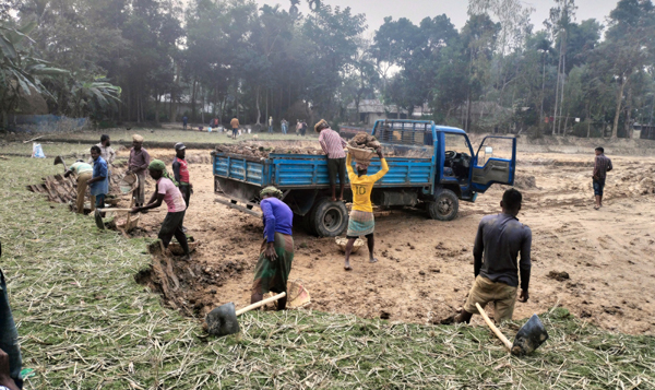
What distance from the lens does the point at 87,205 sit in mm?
9875

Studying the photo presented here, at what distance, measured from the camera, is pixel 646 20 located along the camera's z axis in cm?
4344

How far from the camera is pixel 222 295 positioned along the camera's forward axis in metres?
5.52

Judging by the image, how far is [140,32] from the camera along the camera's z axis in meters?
36.6

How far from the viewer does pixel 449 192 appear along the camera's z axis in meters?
10.3

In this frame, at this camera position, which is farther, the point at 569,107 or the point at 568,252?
the point at 569,107

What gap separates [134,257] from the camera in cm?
495

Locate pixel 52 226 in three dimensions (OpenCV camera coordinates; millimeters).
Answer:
(-3872, 446, 6059)

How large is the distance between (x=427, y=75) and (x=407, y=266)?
41122 millimetres

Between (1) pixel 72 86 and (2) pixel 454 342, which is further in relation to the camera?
(1) pixel 72 86

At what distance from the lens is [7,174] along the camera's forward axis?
10.2m

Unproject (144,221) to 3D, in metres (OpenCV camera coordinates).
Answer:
(-3.63, 0.52, 8.54)

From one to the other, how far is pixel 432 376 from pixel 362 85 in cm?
5078

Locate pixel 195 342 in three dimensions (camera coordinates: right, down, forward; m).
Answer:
(-0.94, 1.06, 3.08)

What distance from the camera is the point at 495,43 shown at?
132ft

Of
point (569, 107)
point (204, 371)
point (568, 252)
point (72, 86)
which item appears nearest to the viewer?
point (204, 371)

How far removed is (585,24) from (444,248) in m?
55.0

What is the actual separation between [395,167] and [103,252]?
19.2ft

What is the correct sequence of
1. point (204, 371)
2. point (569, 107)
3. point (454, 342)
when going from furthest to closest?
point (569, 107) → point (454, 342) → point (204, 371)

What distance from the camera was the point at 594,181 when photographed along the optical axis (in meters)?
12.1

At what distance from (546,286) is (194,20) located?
43.0 metres

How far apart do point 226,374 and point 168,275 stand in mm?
3076

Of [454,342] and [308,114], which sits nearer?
[454,342]
